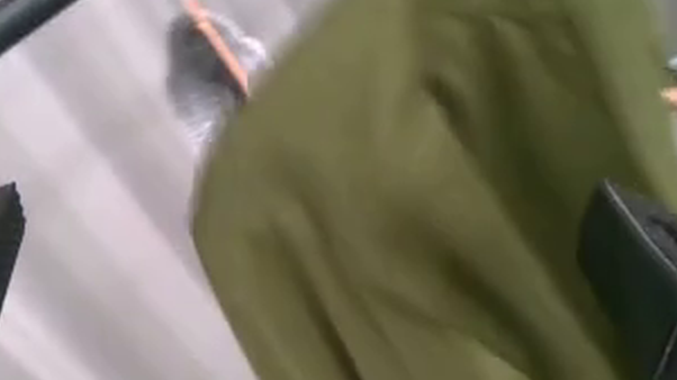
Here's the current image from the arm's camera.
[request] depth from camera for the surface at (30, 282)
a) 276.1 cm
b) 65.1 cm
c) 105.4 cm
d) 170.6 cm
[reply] c) 105.4 cm
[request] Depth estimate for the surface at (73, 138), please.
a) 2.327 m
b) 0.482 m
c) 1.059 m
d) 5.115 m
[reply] c) 1.059 m
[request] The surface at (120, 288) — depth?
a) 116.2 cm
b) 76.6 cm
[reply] a) 116.2 cm
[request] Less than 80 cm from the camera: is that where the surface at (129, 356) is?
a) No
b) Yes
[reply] a) No
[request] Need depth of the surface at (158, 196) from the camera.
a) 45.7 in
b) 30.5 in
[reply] a) 45.7 in
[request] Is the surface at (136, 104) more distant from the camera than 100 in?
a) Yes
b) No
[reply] b) No
